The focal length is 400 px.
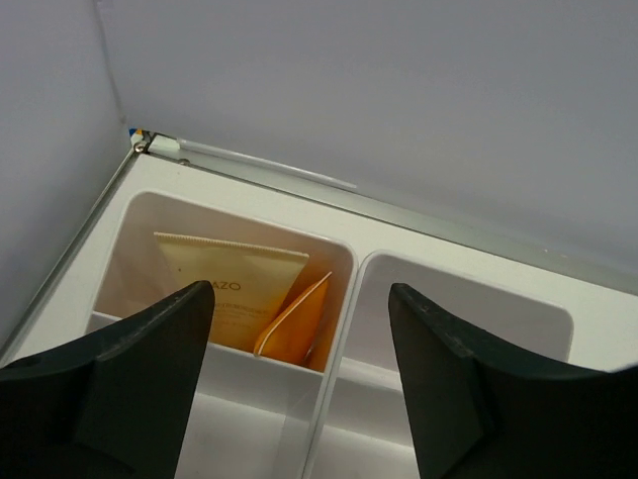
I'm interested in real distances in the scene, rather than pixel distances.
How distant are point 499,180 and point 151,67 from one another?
289 mm

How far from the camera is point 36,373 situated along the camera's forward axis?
6.2 centimetres

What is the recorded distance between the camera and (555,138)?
27.8cm

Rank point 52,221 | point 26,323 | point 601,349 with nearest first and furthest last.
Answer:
point 26,323
point 52,221
point 601,349

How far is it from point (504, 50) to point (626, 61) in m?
0.067

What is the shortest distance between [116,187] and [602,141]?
37.2cm

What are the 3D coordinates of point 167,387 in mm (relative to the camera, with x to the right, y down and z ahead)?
(-41, 40, 106)

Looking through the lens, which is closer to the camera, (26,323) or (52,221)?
(26,323)

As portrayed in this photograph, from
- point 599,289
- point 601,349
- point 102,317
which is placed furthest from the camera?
point 599,289

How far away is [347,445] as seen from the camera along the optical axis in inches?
9.51

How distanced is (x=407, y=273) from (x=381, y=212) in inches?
7.88

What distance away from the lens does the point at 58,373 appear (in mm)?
63

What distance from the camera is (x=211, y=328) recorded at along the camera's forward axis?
17.3 cm

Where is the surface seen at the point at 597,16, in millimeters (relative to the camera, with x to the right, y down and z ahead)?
(148, -118, 211)

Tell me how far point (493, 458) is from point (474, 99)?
0.822 feet

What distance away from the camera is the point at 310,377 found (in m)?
0.154

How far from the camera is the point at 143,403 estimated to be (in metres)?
0.091

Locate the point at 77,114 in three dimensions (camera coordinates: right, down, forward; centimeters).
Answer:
(-17.4, -9.0, 28.2)

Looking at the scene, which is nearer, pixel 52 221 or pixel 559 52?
pixel 559 52

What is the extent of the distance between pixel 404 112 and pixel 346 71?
0.172 ft

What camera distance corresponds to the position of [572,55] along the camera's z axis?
23.0 cm

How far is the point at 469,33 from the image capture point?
0.763 feet

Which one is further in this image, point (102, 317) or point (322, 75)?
point (322, 75)
